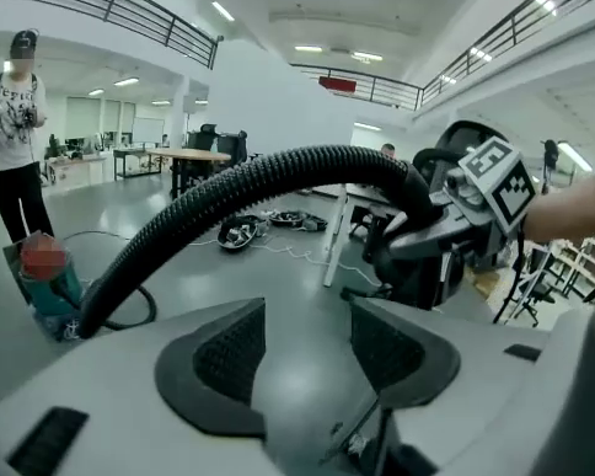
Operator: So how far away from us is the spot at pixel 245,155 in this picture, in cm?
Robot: 370.7 cm
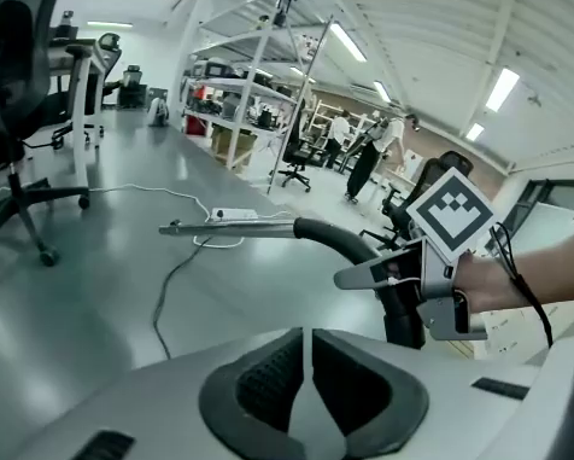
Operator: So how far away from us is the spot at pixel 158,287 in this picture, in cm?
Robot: 50.6 cm
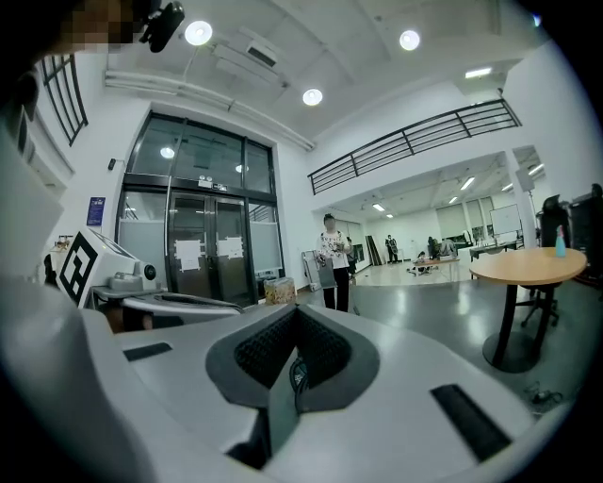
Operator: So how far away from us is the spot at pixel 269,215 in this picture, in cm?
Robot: 391.1 cm
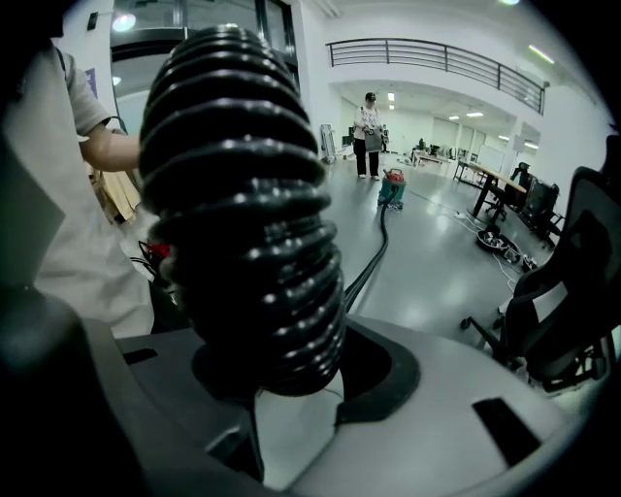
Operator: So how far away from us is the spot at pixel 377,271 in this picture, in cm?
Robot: 106.5 cm
